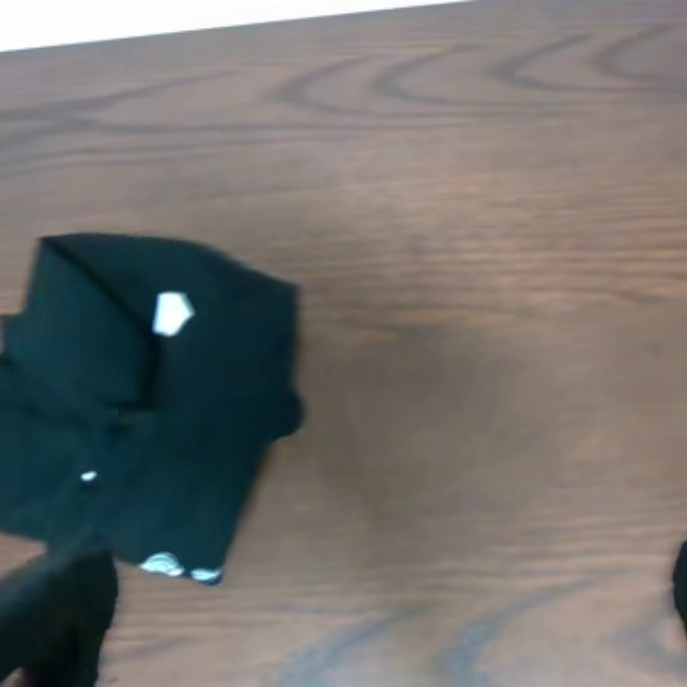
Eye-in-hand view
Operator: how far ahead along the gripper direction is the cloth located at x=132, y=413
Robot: 24.4 cm.
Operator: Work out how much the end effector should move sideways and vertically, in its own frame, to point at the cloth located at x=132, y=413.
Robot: Left 15.9 cm, down 12.8 cm.
